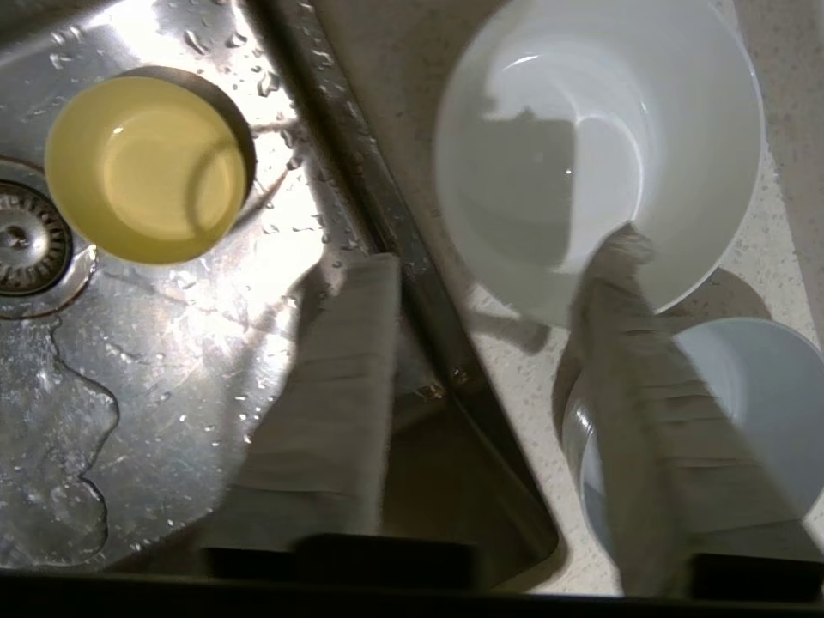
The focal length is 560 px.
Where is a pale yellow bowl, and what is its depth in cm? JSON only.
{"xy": [146, 166], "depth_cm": 39.5}
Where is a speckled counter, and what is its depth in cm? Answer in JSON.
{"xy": [515, 360], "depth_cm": 26.0}
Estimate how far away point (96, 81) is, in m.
0.383
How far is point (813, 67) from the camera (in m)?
0.236
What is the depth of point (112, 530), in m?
0.464
